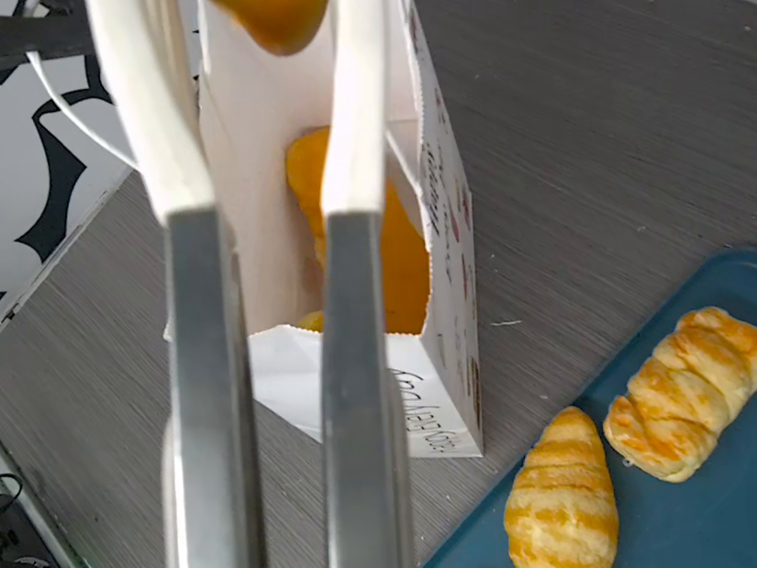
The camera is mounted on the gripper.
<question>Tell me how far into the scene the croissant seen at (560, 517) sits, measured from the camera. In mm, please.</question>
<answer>383 mm</answer>
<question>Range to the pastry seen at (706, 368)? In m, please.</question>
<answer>0.388 m</answer>
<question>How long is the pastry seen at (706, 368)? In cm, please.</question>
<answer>11.1 cm</answer>
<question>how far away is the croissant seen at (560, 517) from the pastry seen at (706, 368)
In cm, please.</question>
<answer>12.9 cm</answer>
